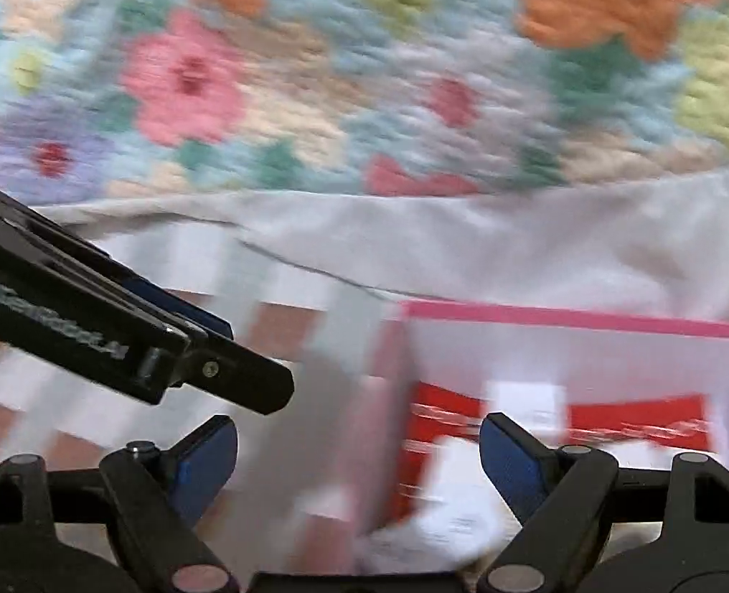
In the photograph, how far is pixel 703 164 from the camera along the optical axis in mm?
347

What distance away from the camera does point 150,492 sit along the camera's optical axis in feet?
0.249

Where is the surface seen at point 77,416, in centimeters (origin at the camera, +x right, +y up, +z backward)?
(-28.3, -11.8, -46.5)

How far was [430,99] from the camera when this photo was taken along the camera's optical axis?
0.382m

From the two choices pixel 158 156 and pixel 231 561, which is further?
pixel 158 156

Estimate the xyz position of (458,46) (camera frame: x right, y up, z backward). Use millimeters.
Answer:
(64, 170, -333)

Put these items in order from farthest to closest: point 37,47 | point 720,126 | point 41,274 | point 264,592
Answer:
1. point 37,47
2. point 720,126
3. point 41,274
4. point 264,592

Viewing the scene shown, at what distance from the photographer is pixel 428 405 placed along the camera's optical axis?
412 millimetres

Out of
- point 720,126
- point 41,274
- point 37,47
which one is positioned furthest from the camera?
point 37,47

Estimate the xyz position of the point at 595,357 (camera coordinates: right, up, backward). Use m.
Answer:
(0.172, -0.045, -0.373)

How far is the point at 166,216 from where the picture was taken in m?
0.600

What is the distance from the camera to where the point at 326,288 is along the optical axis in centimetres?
55.3

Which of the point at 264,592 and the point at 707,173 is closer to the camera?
the point at 264,592

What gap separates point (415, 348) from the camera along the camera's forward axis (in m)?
0.396

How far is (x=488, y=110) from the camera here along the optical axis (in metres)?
0.361

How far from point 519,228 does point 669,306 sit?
0.155 metres

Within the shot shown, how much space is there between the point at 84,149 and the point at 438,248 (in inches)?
16.37

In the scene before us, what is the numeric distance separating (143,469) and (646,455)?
362 millimetres

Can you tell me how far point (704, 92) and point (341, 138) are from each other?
1.012ft

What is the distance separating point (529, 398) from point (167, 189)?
43.0 cm

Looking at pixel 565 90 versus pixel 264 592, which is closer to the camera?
pixel 264 592

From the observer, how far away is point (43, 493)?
69 mm

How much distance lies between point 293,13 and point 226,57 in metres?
0.136
